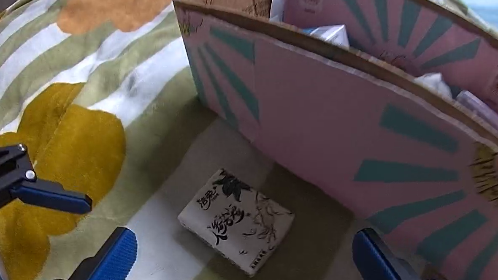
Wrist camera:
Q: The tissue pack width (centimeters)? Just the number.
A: 6.3
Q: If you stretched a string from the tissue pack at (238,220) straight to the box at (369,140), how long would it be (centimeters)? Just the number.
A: 8.9
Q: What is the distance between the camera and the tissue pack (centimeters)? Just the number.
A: 15.6
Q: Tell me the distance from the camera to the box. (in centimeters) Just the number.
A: 11.7
